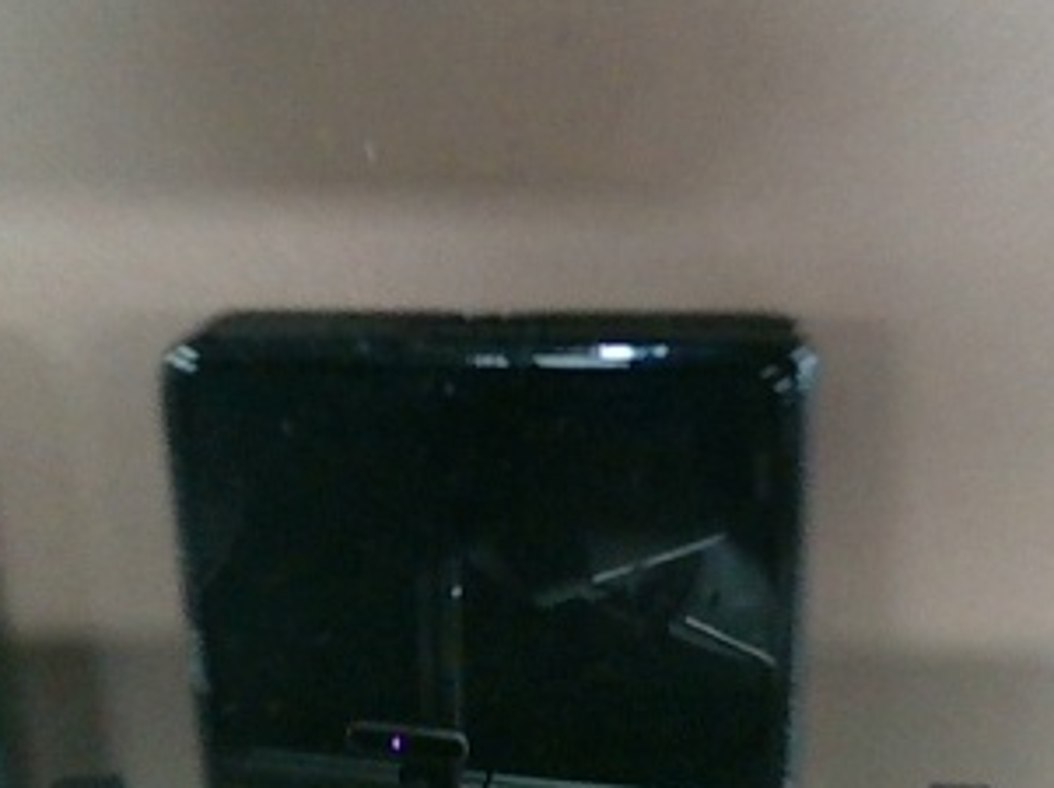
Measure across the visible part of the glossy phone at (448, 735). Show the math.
Physical size ≈ 6.8 cm
Edge pixels: (201, 735), (793, 735)
Apparent size = 793 - 201 = 592 px
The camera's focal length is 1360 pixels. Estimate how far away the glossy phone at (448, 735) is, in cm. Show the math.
Depth = focal length × physical size / apparent size = 1360 × 6.8 / 592 = 15.6 cm
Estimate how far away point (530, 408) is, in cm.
14.1
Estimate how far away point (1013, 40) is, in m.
0.140
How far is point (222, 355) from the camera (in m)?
0.141
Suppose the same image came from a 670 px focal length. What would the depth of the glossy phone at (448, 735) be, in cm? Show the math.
Depth = focal length × physical size / apparent size = 670 × 6.8 / 592 = 7.7 cm
